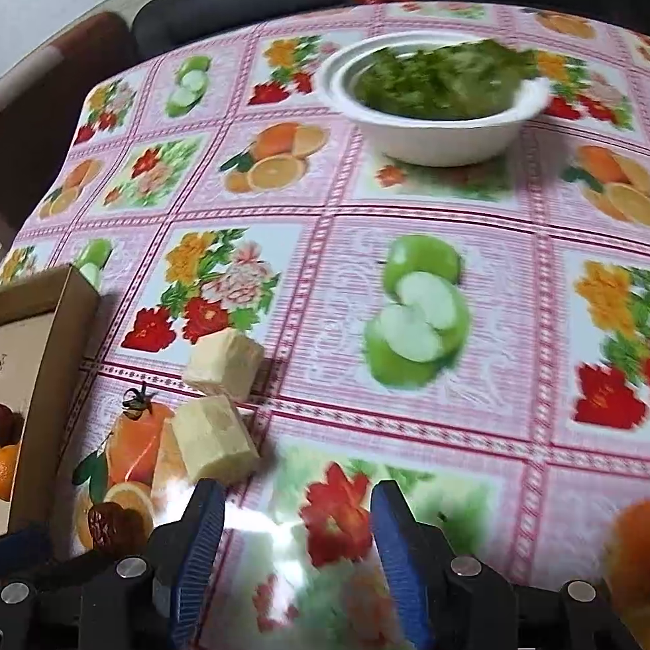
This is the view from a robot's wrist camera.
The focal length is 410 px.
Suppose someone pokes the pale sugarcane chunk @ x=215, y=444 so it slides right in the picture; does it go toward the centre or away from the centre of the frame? toward the centre
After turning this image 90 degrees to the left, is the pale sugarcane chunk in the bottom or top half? bottom
